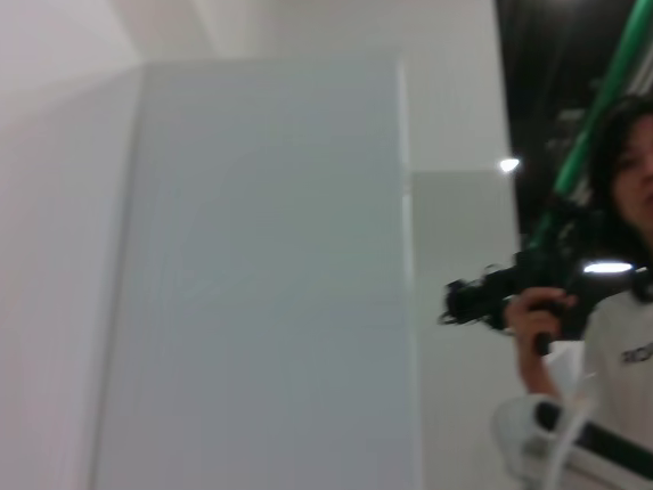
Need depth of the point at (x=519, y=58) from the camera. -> 4015mm
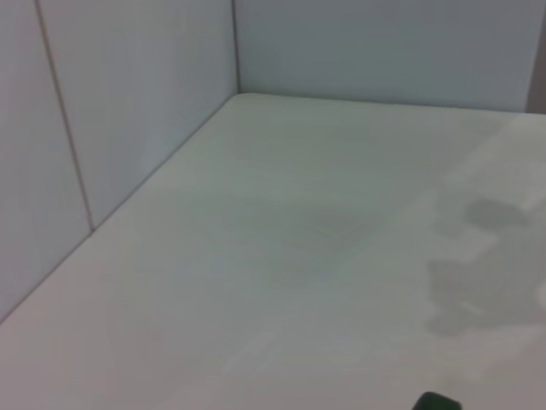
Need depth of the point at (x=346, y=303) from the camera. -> 408mm
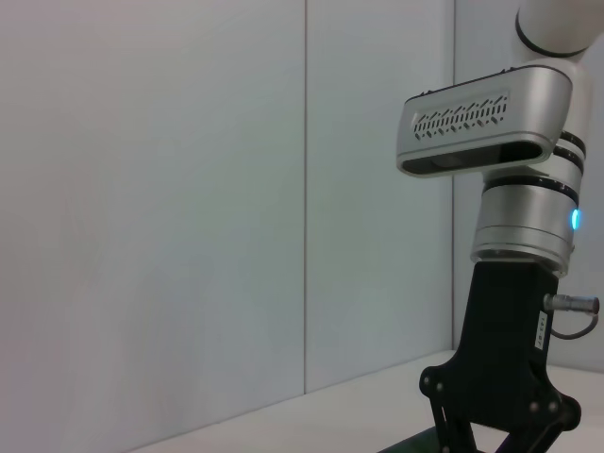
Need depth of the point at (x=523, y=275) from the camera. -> 334mm
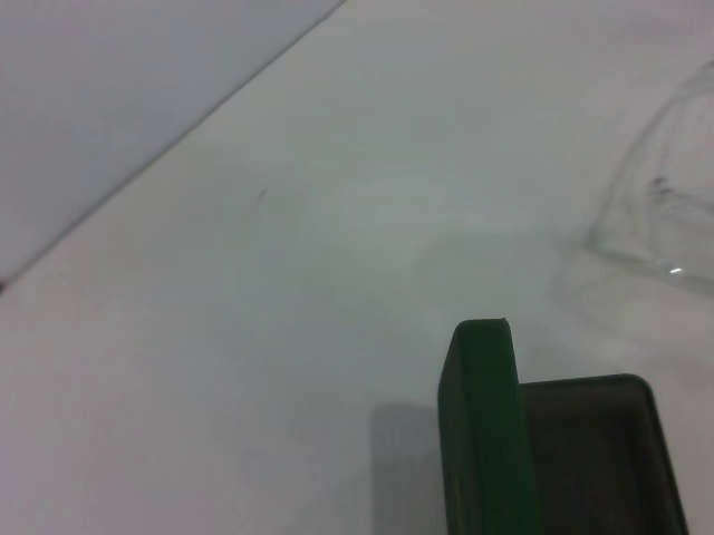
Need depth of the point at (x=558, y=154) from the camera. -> 375mm
